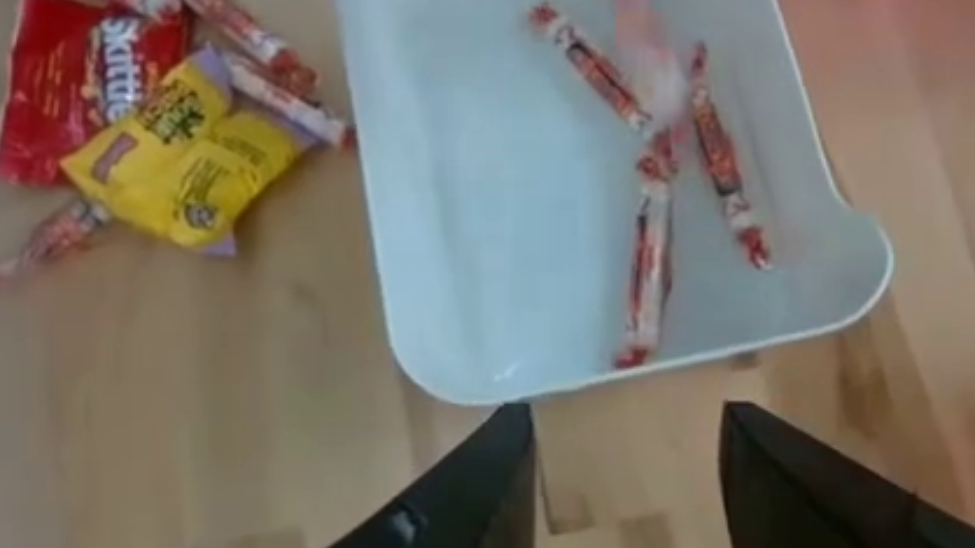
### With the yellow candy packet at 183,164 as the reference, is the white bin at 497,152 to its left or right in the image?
Right.

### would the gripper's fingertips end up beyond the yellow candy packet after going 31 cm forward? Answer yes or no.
Yes.

